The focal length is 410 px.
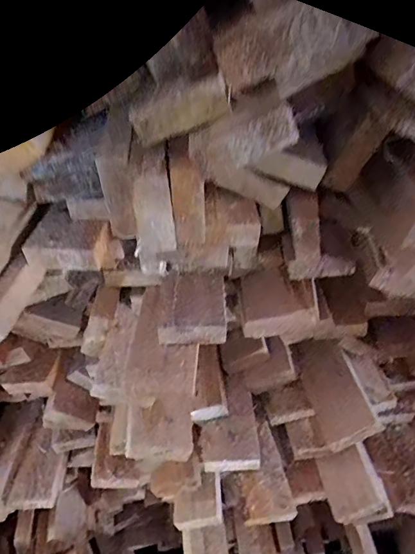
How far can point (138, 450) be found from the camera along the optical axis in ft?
1.09

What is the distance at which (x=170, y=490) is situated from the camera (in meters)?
0.44

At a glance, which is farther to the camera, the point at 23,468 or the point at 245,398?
the point at 23,468

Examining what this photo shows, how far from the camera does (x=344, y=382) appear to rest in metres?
0.42

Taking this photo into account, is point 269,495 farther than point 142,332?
Yes

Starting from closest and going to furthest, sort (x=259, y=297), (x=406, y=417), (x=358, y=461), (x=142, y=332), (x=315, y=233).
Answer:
(x=315, y=233) → (x=142, y=332) → (x=259, y=297) → (x=358, y=461) → (x=406, y=417)

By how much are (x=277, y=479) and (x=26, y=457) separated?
33.1 cm

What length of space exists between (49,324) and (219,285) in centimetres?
16.7

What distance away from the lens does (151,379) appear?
0.987ft

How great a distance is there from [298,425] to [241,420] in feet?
0.25

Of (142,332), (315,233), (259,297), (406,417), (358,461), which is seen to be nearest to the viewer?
(315,233)

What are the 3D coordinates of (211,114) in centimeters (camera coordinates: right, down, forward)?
(0.2, -8.4, 21.4)

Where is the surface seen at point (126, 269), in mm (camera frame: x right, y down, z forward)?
(-70, -6, 357)

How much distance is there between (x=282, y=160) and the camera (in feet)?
0.93

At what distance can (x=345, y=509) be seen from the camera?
1.320ft

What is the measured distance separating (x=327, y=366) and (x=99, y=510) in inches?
17.56

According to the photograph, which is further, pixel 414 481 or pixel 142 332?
pixel 414 481

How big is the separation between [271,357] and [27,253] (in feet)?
0.85

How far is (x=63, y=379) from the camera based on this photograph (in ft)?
1.47

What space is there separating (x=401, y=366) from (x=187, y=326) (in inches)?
11.19

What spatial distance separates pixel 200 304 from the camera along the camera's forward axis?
1.073 feet

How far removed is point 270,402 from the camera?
451 mm

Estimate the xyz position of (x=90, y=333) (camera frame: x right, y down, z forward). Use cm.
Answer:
(-9.9, 4.8, 35.3)
